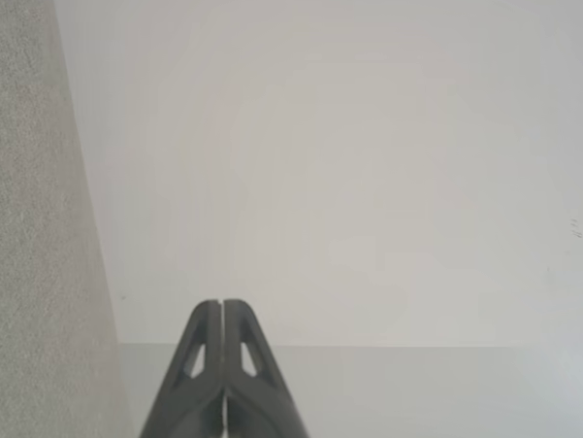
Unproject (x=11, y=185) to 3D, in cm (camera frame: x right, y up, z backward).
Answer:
(-15.4, 1.9, -24.0)

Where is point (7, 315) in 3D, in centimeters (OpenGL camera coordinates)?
(-15.3, -5.1, -23.5)

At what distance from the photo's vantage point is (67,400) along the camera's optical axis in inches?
12.65

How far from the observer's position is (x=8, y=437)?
0.23m

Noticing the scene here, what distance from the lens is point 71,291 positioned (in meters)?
0.33

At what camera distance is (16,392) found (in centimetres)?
24.4

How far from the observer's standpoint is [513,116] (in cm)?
53.7

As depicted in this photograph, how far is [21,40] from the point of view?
10.22 inches

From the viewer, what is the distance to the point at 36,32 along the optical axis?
28.2 centimetres

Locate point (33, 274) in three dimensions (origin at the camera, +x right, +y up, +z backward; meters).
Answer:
(-0.156, -0.032, -0.266)

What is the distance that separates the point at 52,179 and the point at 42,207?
1.14 inches

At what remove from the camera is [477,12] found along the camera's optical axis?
0.48 meters

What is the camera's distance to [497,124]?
0.54 m
